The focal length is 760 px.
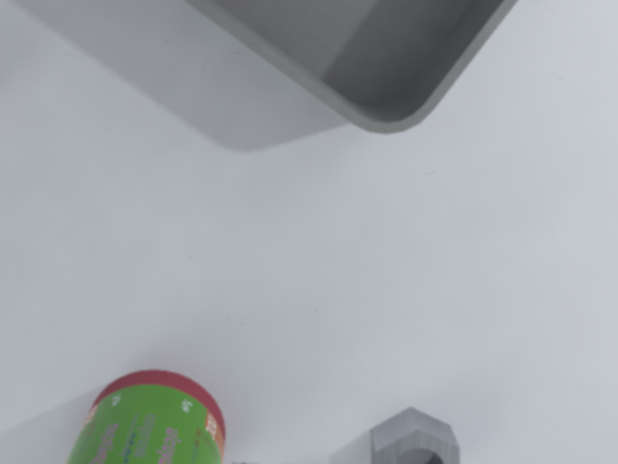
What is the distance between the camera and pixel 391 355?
1.174ft

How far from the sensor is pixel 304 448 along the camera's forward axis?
37.0 centimetres

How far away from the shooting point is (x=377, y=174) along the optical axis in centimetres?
33.3

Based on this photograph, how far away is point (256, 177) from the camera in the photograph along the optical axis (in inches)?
13.04

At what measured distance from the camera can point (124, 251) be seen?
1.109 ft

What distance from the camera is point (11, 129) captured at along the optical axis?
0.321 metres

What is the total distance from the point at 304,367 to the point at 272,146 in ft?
0.346

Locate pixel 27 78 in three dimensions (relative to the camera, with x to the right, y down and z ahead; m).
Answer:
(-0.117, -0.064, 0.315)

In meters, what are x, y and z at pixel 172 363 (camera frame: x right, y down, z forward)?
(-0.064, 0.061, 0.354)

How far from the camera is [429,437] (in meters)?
0.348

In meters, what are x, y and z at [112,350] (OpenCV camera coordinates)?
(-0.092, 0.055, 0.351)

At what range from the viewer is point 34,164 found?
1.067 ft

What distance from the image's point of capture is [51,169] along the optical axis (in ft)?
1.070
